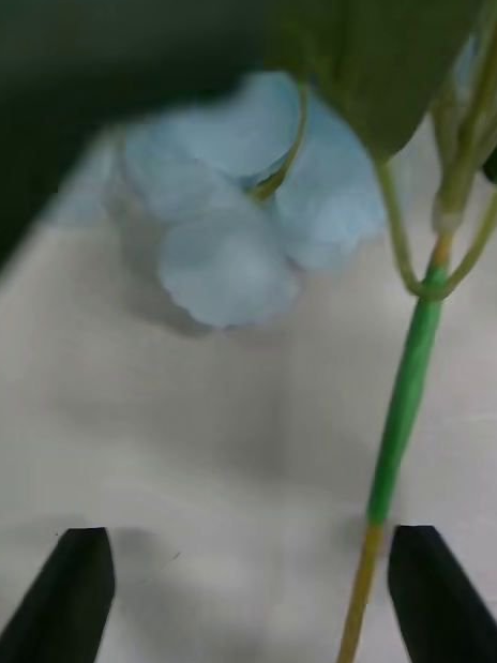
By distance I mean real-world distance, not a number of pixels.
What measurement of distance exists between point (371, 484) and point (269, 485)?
2.6 cm

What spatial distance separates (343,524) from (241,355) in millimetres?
51

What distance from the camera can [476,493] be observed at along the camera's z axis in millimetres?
106

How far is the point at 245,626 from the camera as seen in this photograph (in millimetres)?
110

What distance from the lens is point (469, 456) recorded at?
0.106m

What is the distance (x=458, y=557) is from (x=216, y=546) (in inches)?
2.43

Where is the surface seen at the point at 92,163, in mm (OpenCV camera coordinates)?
(-39, -42, 104)

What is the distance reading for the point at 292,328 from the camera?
4.19 inches

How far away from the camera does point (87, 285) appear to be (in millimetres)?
108

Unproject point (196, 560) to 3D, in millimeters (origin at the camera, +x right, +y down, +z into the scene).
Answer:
(-14, 60, 110)

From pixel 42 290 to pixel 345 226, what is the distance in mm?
79

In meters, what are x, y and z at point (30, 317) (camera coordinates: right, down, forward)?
(-0.057, -0.004, 0.109)

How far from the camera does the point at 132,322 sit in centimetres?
10.8

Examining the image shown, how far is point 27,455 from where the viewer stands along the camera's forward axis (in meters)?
0.110

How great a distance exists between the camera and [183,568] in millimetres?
110

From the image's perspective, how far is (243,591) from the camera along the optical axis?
0.109 m

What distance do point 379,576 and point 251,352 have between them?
0.220 ft
